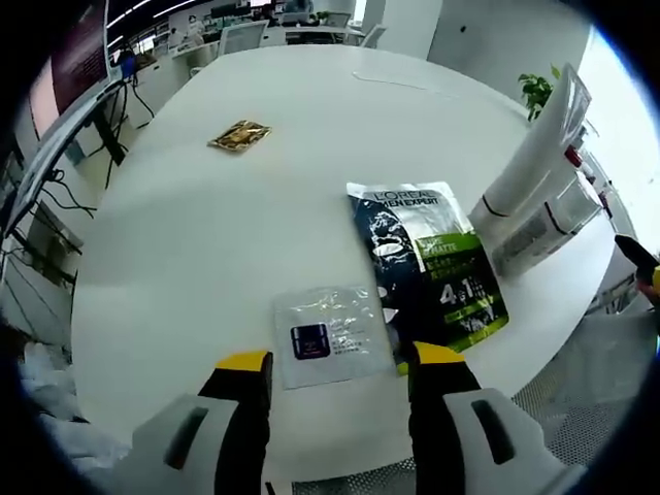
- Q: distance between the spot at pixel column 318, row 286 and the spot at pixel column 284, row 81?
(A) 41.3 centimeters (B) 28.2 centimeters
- A
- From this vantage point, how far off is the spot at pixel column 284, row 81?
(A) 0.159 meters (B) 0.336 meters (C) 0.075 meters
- B
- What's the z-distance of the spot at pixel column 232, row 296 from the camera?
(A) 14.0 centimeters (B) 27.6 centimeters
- A
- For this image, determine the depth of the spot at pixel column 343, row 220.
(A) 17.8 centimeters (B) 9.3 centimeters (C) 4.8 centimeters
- A
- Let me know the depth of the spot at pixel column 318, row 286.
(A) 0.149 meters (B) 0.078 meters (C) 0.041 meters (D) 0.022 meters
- A
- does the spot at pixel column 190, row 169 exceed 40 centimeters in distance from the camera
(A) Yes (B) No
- B
